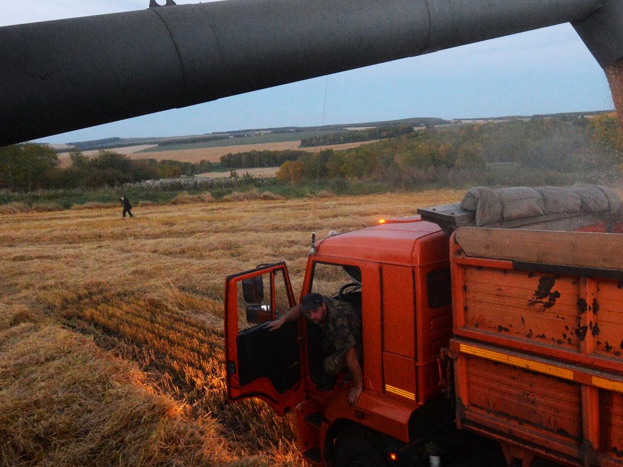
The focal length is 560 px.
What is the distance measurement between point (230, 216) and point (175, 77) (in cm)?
1897

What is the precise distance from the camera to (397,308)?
11.4ft

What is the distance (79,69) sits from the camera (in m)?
1.57

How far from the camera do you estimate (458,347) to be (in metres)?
3.17

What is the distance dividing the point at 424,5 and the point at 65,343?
250 inches

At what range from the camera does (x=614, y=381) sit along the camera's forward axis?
2526mm

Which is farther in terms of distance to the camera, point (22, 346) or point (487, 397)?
point (22, 346)

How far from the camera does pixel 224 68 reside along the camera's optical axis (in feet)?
5.87

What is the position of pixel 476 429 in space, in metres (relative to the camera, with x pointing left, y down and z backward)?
(-0.90, 1.08, -3.16)

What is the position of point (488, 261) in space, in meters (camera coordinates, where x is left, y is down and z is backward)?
(-0.92, 0.15, -2.99)

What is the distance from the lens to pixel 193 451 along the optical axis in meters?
4.46

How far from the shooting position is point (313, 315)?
11.7 ft

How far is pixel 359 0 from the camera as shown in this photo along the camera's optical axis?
203 centimetres

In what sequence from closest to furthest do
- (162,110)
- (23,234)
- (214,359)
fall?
1. (162,110)
2. (214,359)
3. (23,234)

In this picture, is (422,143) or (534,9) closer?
(534,9)

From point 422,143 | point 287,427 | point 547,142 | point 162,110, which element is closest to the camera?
point 162,110

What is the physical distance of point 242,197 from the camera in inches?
1163

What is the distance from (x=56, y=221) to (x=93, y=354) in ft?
55.8

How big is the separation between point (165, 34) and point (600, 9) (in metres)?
2.61

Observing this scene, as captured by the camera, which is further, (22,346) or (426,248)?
(22,346)

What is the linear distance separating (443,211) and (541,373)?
1.20 metres

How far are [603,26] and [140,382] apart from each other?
507cm

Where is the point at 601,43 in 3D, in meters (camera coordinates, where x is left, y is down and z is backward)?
(-1.71, -1.13, -3.42)
